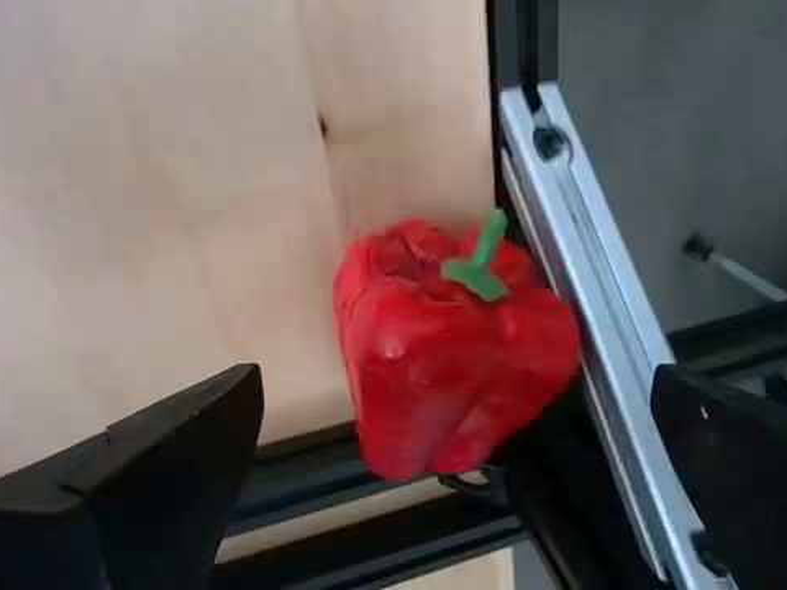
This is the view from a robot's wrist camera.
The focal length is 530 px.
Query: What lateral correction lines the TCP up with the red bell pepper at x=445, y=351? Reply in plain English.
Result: About 0.2 centimetres left.
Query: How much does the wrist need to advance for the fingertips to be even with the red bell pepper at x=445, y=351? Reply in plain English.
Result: It's 3.3 centimetres.
